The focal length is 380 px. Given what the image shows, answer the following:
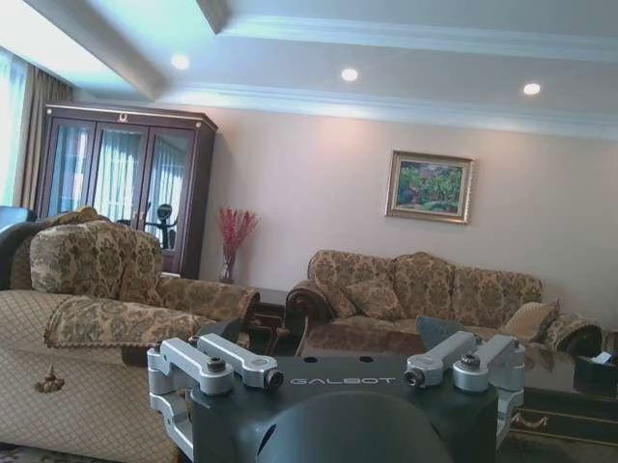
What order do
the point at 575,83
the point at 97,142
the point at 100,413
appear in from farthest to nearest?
the point at 97,142 → the point at 575,83 → the point at 100,413

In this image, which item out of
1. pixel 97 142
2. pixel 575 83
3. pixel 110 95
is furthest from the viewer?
pixel 110 95

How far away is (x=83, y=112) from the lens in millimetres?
3583

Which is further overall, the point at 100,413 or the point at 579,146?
the point at 579,146

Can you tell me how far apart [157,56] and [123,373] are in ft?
9.86

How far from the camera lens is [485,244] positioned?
12.256 feet

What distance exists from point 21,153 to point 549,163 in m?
5.06

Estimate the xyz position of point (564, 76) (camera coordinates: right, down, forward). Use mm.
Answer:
(2008, -1283, 3001)

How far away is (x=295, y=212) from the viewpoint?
387.0cm

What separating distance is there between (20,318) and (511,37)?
3.36m

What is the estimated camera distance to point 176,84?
13.121 feet

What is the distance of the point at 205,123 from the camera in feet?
11.79

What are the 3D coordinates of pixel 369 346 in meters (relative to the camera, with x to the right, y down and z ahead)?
(0.305, 0.578, 2.015)

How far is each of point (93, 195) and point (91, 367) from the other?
8.427ft

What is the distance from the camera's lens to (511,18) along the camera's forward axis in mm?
2567

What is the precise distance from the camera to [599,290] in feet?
11.95

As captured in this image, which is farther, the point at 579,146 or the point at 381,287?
the point at 579,146

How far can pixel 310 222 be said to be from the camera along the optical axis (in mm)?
3858

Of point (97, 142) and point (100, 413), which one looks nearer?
point (100, 413)

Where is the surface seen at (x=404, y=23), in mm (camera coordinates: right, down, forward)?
(672, -1559, 2748)

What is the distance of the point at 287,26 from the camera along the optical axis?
2.86 metres

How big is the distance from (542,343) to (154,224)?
3446 mm

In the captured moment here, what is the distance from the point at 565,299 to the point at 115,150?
14.927 feet
